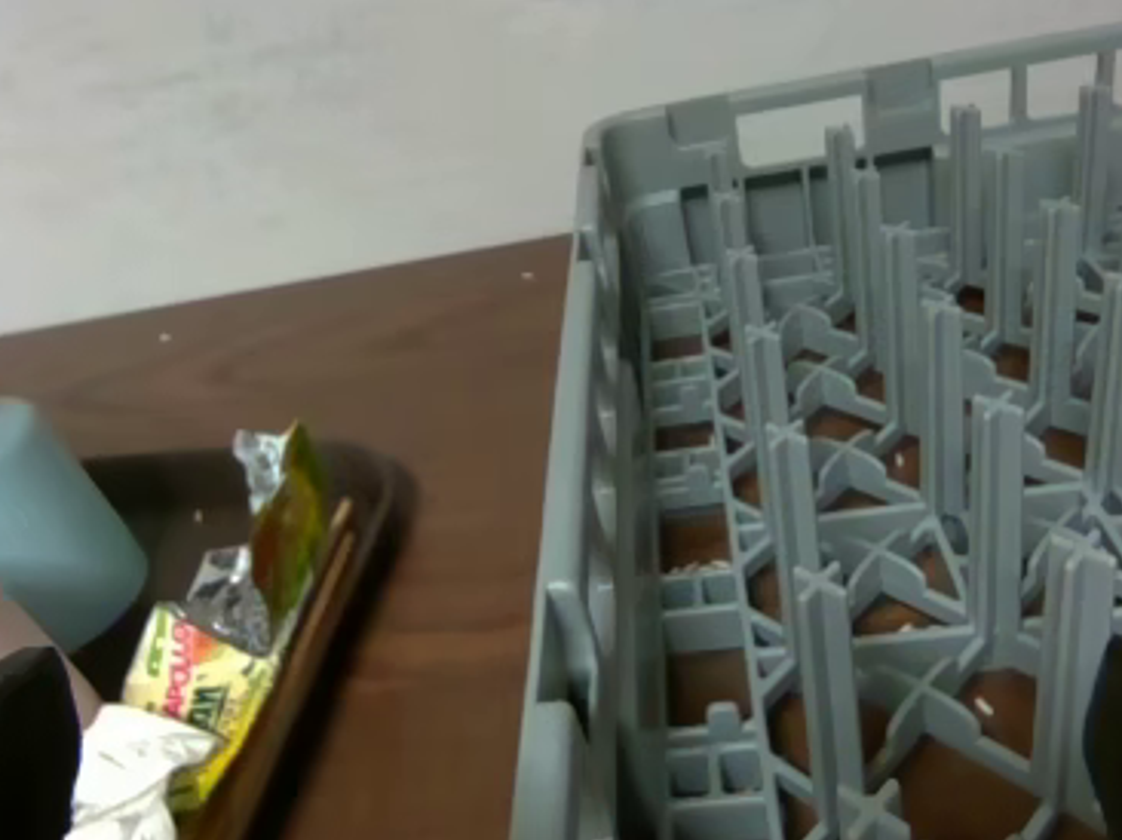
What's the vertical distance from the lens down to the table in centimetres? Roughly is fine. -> ~24 centimeters
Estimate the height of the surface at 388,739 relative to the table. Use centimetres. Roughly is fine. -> ~0 centimeters
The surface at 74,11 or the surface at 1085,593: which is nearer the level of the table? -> The surface at 1085,593
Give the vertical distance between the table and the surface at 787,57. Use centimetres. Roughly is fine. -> ~8 centimeters
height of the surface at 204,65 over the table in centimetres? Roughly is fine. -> ~14 centimeters
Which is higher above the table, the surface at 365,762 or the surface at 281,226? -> The surface at 281,226
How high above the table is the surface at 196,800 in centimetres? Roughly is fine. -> ~2 centimeters
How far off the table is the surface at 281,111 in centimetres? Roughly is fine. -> ~11 centimeters
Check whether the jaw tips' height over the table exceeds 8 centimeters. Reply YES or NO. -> YES
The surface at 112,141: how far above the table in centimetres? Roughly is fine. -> ~11 centimeters
